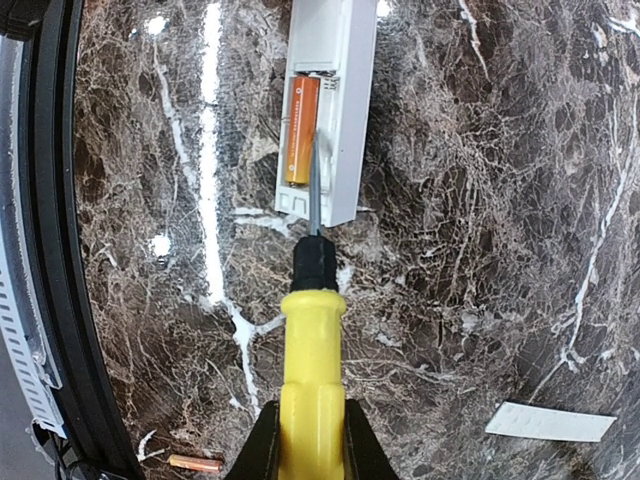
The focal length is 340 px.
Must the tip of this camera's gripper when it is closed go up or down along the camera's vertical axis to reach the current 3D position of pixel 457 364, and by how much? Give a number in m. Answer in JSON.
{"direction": "down", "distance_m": 0.025}

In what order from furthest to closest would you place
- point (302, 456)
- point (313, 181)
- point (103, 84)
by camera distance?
point (103, 84) > point (313, 181) > point (302, 456)

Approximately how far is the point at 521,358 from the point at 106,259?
0.275 m

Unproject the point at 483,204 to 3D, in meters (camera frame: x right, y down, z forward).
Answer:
(0.092, -0.019, 0.167)

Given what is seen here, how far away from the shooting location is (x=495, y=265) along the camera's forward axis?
0.571 feet

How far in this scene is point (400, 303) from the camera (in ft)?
0.600

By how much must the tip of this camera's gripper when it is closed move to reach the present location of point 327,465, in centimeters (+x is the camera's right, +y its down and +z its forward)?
(0.3, -0.5, -3.3)

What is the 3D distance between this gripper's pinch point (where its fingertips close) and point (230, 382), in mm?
128

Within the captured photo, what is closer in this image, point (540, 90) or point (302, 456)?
point (302, 456)

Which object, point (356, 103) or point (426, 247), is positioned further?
point (426, 247)

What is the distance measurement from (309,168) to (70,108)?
16.5cm

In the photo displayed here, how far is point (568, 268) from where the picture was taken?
0.171m

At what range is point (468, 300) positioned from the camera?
0.180 meters

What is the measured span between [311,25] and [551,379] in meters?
0.261

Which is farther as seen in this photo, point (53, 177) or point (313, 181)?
point (53, 177)

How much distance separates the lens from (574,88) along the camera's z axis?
0.145 metres

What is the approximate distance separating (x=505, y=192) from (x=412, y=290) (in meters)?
0.075

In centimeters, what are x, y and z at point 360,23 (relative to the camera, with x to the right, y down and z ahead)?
(1.8, -8.0, 10.8)

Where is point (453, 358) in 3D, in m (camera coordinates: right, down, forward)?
(0.088, 0.072, 0.189)

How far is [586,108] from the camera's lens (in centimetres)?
14.7

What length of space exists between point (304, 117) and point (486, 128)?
10.0 centimetres

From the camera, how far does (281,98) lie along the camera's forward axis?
6.37 inches

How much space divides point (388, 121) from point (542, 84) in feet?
0.315

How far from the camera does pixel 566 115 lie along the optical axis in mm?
150

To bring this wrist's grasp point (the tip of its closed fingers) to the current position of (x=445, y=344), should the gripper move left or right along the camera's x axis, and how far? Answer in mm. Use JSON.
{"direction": "right", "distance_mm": 80}

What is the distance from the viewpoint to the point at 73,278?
0.642ft

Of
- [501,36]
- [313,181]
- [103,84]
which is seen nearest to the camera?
[313,181]
